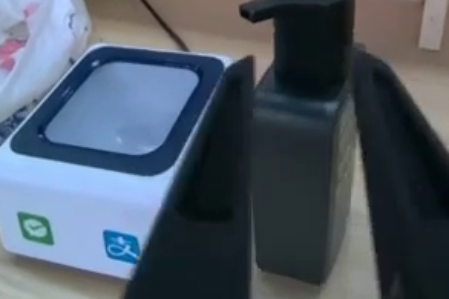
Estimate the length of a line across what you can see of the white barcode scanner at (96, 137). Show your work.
True size ≈ 12.0 cm
Edge pixels: (41, 257), (139, 47)
Apparent size = sqrt((139 - 41)^2 + (257 - 47)^2) = 232 px
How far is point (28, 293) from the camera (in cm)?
24.3
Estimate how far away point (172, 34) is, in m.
0.462
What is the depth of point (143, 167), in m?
0.218
